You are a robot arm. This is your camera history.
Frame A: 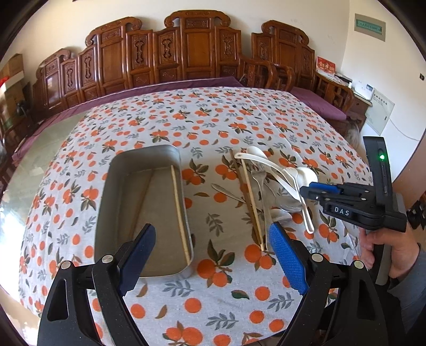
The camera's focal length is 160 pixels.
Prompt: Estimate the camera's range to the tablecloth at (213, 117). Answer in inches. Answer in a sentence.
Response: Relative to the camera, the tablecloth at (213, 117) sits at a depth of 17.6 inches.

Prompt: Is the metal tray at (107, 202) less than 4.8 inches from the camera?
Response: Nope

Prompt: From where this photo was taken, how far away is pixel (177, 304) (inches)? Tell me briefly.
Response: The camera is separated from pixel (177, 304) by 6.2 inches.

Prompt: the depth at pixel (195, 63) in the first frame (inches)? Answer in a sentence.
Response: The z-distance from the camera to pixel (195, 63) in the first frame is 40.7 inches.

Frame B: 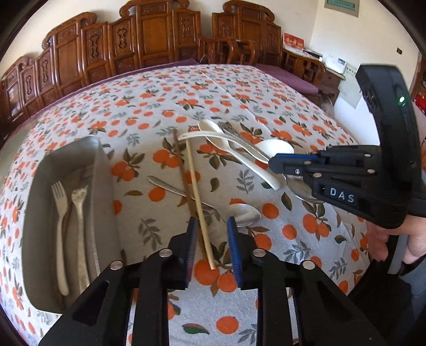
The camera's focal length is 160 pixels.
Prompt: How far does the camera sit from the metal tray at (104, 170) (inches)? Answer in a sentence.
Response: The z-distance from the camera to the metal tray at (104, 170) is 6.5 inches.

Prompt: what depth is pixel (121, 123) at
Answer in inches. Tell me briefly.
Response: Pixel (121, 123) lies at roughly 10.7 inches from the camera.

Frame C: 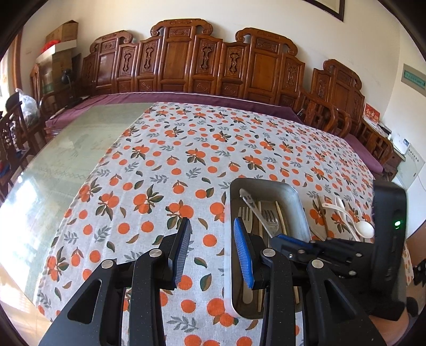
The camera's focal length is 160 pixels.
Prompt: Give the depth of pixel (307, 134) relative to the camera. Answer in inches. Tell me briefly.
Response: Looking through the camera, pixel (307, 134) is about 23.1 inches away.

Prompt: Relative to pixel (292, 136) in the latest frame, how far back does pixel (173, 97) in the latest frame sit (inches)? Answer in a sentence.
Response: Subtracting the depth of pixel (292, 136) in the latest frame from that of pixel (173, 97) in the latest frame gives 18.9 inches.

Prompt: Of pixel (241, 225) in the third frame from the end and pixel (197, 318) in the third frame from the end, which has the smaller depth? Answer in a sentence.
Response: Between pixel (241, 225) in the third frame from the end and pixel (197, 318) in the third frame from the end, the one closer to the camera is pixel (197, 318) in the third frame from the end.

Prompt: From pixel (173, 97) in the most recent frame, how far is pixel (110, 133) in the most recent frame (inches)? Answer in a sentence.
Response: The 3D distance between pixel (173, 97) in the most recent frame and pixel (110, 133) in the most recent frame comes to 29.0 inches.

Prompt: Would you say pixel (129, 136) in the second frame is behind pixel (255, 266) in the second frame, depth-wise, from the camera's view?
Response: Yep

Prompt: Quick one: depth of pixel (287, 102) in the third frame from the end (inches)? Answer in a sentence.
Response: Pixel (287, 102) in the third frame from the end is at a depth of 23.4 inches.

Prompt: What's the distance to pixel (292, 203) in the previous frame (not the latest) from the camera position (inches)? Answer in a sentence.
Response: Relative to the camera, pixel (292, 203) in the previous frame (not the latest) sits at a depth of 7.6 inches.

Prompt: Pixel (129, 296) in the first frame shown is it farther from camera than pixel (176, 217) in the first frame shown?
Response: Nope

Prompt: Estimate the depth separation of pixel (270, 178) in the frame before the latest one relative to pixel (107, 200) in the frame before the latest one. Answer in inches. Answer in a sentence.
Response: Subtracting the depth of pixel (107, 200) in the frame before the latest one from that of pixel (270, 178) in the frame before the latest one gives 1.7 inches.

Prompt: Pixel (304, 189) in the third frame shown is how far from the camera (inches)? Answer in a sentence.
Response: The distance between the lens and pixel (304, 189) in the third frame shown is 13.5 inches.

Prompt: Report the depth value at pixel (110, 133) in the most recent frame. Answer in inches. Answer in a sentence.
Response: Along the camera's viewing axis, pixel (110, 133) in the most recent frame is 16.8 inches out.

